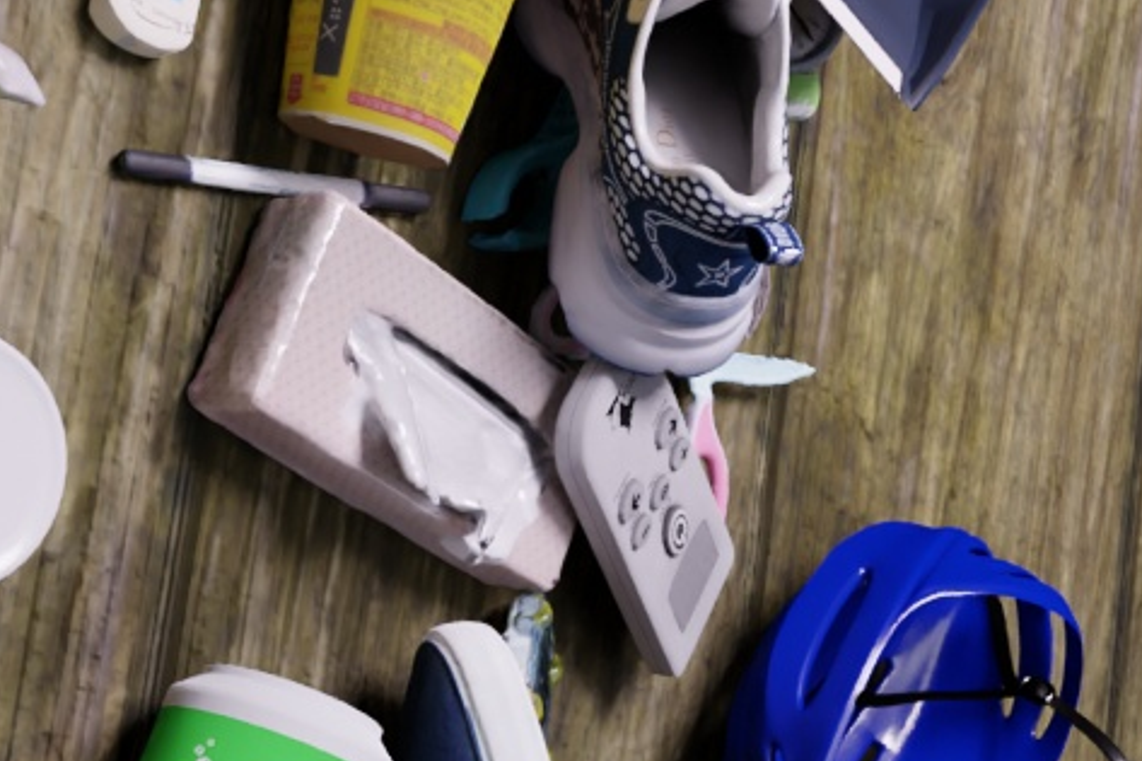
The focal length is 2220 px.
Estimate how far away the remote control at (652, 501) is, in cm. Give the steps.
Edges: (579, 366), (699, 643)
True size parallel to the image plane ≈ 12.7 cm
Size in pixels = √((699 − 579)² + (643 − 366)²) = 302 px
Depth = focal length × true size / size in pixels = 2220 × 12.7 / 302 = 93.4 cm
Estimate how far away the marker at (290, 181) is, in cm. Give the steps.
Edges: (113, 161), (431, 205)
True size parallel to the image plane ≈ 12.3 cm
Size in pixels = √((431 − 113)² + (205 − 161)²) = 321 px
Depth = focal length × true size / size in pixels = 2220 × 12.3 / 321 = 85.1 cm
